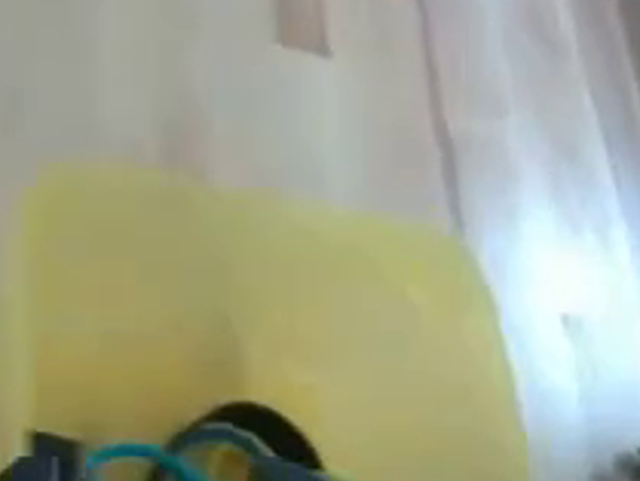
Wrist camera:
Please tell me the depth of the point at (142, 448) as seen from the camera. (Unit: millimeters) Digits only.
243
Quick one: the point at (592, 75) or the point at (414, 378), which is farther out from the camera?
point at (592, 75)
Give the depth of the point at (90, 96) relative to the camera. (Unit: millimeters) Digits only.
313
